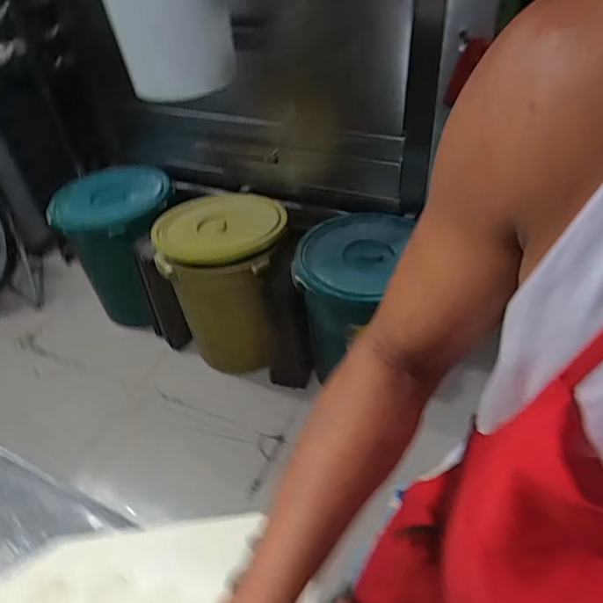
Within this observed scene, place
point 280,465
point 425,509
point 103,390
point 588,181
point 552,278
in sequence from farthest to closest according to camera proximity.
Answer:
1. point 103,390
2. point 280,465
3. point 425,509
4. point 552,278
5. point 588,181

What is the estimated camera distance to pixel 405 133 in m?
1.483

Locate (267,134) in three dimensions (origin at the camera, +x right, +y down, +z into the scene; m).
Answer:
(-0.112, -0.554, 1.632)

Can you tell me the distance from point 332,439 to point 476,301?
0.498 ft

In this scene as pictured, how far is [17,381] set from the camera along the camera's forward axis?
181.5 cm

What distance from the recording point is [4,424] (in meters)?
1.612

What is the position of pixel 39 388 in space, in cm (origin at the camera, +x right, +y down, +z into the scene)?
(-95.9, 31.7, 180.9)

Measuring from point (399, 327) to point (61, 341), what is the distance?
1.985 metres

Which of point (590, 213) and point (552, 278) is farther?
point (552, 278)

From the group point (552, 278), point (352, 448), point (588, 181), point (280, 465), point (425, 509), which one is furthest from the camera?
point (280, 465)

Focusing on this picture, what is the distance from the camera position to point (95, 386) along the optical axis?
6.038 feet

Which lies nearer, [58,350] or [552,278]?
[552,278]

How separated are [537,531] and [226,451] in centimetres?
150.7

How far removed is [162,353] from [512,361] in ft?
5.888

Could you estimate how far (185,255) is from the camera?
1.479m

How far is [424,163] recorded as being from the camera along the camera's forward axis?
5.172 ft

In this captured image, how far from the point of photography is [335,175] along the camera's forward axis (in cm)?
162.2

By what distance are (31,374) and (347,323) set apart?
1249 mm

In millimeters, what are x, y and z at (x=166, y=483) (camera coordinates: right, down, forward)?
(-444, 597, 1623)

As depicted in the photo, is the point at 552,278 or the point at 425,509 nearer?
the point at 552,278

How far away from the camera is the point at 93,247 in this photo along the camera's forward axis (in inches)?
70.25

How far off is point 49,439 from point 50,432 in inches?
0.98

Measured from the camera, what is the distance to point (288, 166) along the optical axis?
5.660 ft
